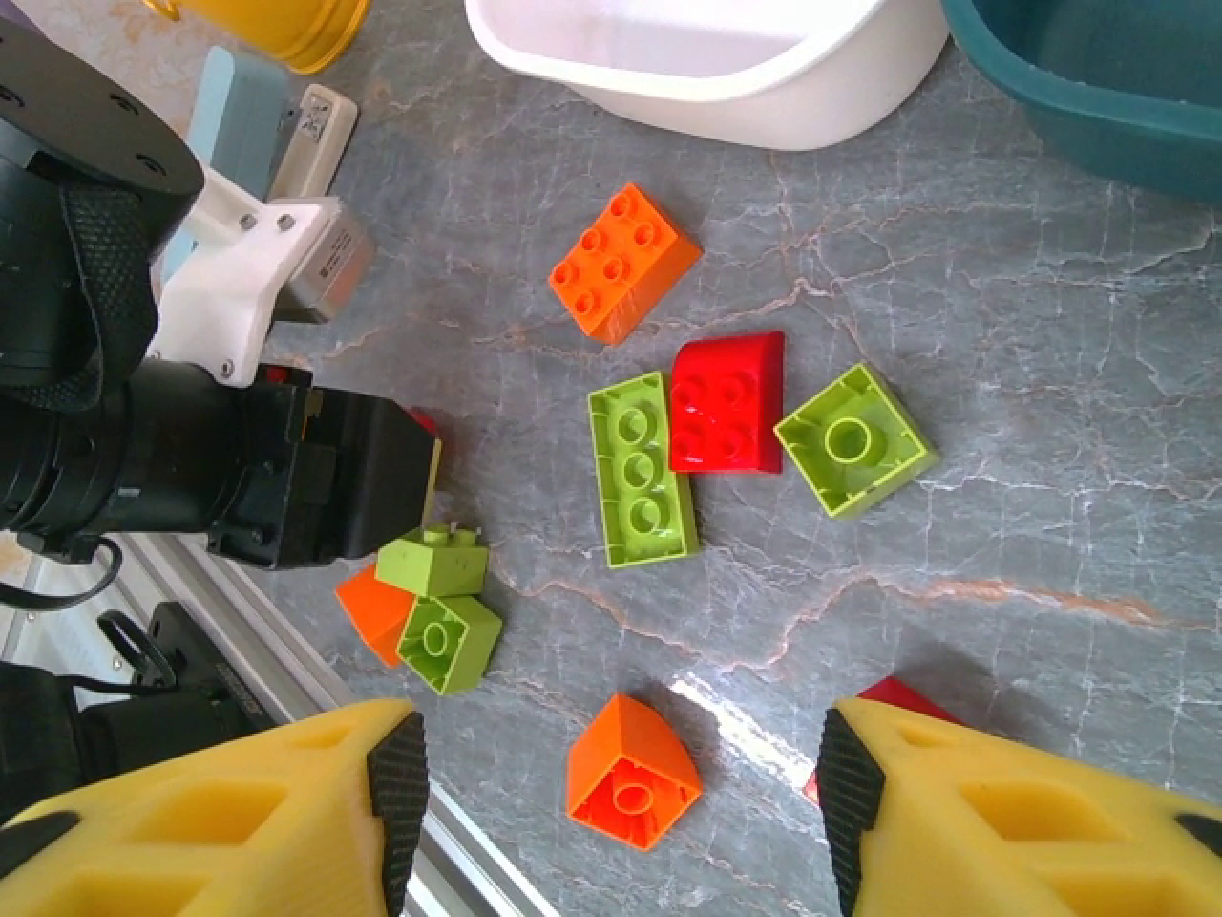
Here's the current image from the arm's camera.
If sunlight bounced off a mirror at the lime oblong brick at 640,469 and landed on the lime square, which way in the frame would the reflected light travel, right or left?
right
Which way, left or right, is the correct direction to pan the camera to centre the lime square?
right
